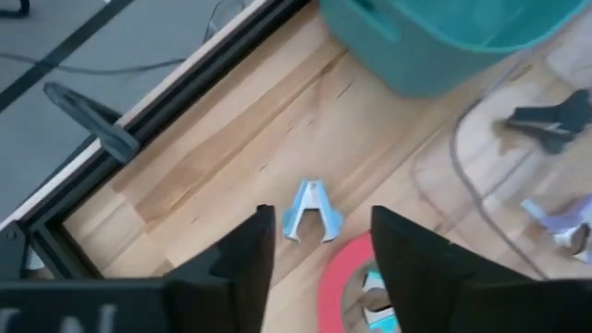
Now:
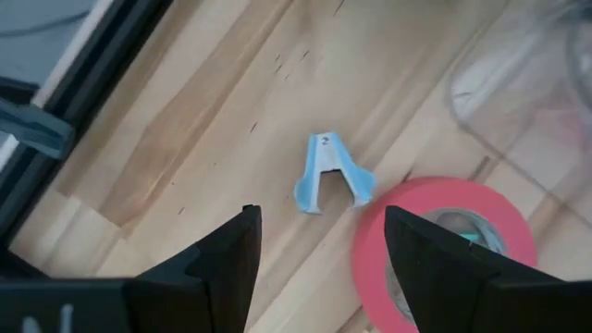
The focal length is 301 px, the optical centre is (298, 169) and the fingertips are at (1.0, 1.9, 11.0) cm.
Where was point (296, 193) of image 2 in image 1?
[283, 220]
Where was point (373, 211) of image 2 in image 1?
[338, 249]
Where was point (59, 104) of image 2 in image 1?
[134, 127]
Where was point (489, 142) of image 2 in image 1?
[443, 213]
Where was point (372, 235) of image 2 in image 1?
[334, 266]
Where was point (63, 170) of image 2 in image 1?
[121, 172]
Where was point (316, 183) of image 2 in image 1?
[299, 216]
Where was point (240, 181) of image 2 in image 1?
[244, 205]
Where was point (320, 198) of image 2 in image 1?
[301, 229]
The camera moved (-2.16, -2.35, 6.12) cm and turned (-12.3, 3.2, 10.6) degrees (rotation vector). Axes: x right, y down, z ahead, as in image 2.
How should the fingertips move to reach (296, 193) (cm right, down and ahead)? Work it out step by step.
In image 1: (283, 220)
Lens distortion: small
With the camera's turn undone = (283, 220) rotated by (12.3, -3.2, -10.6) degrees = (270, 159)
Shift in y = 159 - 193 = -34 px
Pixels from centre = 159 - 169 = -10 px
Depth = (focal length * move down - pixels from centre * move ahead) / shift = (301 * (-2.35) - (-10) * 6.12) / (-34) = (-707.35 - (-61.2)) / (-34) = -646.15 / (-34) = 19.0 cm
Right of the camera = (x - centre x) * depth / focal length = (296 - 298) * 19.0 / 301 = -0.1 cm
Down from the camera = (y - centre y) * depth / focal length = (193 - 169) * 19.0 / 301 = 1.5 cm
From the fingertips = (right, down, depth) - fingertips = (-0.1, 1.5, 19.0) - (1.0, 1.9, 11.0) = (-1.1, -0.4, 8.0) cm
Would the fingertips close on that exact spot? no
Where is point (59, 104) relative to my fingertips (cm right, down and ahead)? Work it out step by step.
In image 1: (134, 127)
Lens distortion: small
With the camera's turn undone = (134, 127) rotated by (12.3, -3.2, -10.6) degrees = (92, 92)
Shift in x = 92 - 59 = 33 px
Pixels from centre = 92 - 298 = -206 px
Depth = (focal length * move right - pixels from centre * move ahead) / shift = (301 * (-2.16) - (-206) * 6.12) / 33 = (-650.16 - (-1260.72)) / 33 = 610.56 / 33 = 18.5 cm
Right of the camera: about -14.9 cm
Down from the camera: about -4.1 cm
From the fingertips = (right, down, depth) - fingertips = (-14.9, -4.1, 18.5) - (1.0, 1.9, 11.0) = (-15.9, -6.0, 7.5) cm
Would the fingertips close on that exact spot? no
